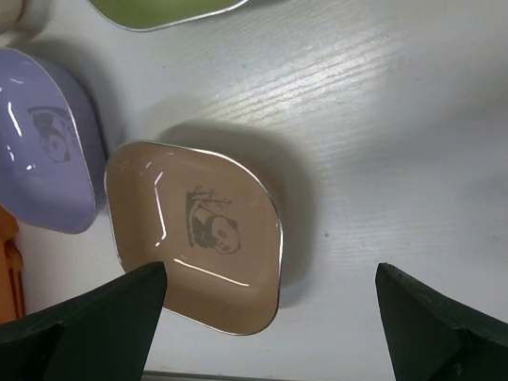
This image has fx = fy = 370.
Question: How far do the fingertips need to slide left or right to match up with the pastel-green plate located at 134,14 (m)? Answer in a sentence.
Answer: Compared with the fingertips, the pastel-green plate located at 134,14 sits off to the side by 0.082 meters to the left.

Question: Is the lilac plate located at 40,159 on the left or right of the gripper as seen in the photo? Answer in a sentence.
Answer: Aligning the TCP with the lilac plate located at 40,159 requires a shift to the left.

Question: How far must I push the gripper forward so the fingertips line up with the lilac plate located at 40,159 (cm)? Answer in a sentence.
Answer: To be level with the lilac plate located at 40,159, the gripper must still advance 18.1 centimeters.

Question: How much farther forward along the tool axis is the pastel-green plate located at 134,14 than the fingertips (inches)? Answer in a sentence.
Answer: The axial distance from the jaws to the pastel-green plate located at 134,14 is 5.8 inches.

